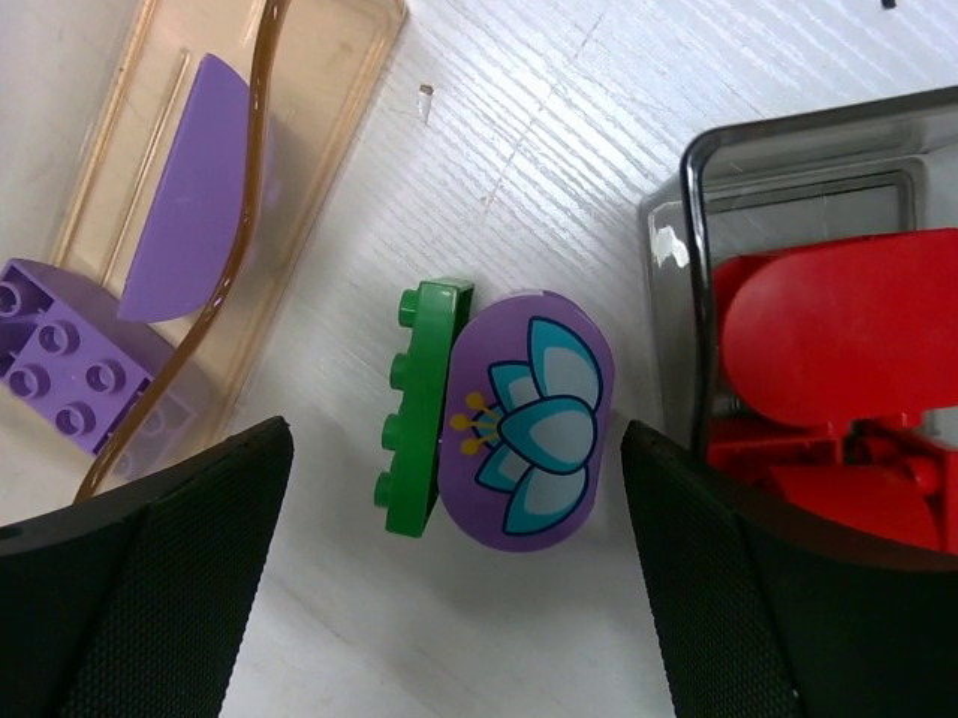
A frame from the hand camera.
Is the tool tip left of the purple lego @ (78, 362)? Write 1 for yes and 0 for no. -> 0
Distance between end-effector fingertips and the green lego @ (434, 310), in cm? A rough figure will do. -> ~3 cm.
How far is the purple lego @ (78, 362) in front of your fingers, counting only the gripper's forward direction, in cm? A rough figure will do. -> ~2 cm.
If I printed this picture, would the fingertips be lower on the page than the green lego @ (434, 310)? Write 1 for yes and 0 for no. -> 1.
